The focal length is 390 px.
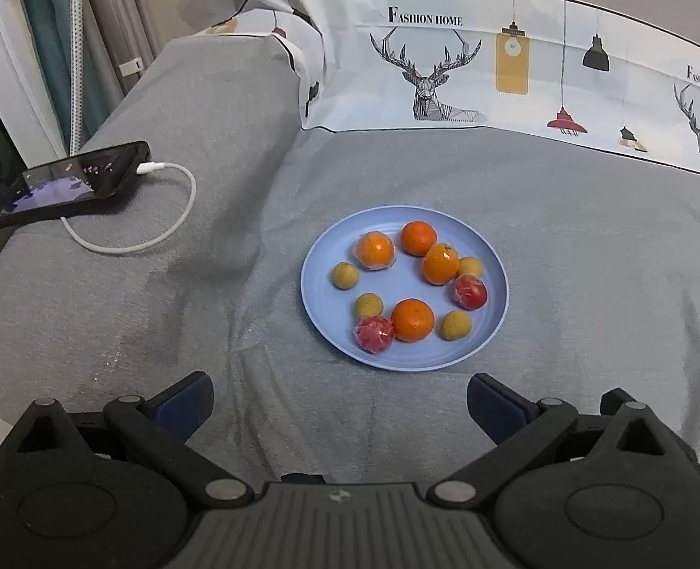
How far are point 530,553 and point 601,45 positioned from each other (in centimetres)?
78.2

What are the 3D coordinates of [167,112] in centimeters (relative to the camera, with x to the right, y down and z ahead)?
(-17.8, -16.7, 32.3)

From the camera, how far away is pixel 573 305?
358 mm

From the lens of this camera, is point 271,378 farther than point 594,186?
No

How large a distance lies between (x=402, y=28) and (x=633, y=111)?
0.468m

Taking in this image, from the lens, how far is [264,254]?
0.416 metres

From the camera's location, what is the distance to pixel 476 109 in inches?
23.39

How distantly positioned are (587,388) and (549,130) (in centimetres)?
46.0

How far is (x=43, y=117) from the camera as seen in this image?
690 mm

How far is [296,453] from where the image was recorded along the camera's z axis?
280 millimetres

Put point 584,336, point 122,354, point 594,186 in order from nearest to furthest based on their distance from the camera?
point 122,354, point 584,336, point 594,186

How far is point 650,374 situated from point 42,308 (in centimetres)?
52.0

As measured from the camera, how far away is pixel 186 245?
0.264 m

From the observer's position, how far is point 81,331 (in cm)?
19.8

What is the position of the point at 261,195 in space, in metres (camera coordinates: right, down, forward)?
(-0.099, -0.100, 0.422)

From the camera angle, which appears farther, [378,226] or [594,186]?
[594,186]

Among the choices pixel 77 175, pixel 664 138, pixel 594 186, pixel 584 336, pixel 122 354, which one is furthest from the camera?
pixel 664 138

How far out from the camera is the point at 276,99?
1.367 feet

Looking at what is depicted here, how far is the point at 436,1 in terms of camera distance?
1.705 ft

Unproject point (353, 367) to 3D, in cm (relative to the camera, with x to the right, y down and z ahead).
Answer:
(0.3, 7.1, 33.2)

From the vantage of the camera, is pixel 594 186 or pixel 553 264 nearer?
pixel 553 264

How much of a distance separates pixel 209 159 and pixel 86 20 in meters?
0.641

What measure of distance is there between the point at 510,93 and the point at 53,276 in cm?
70.0
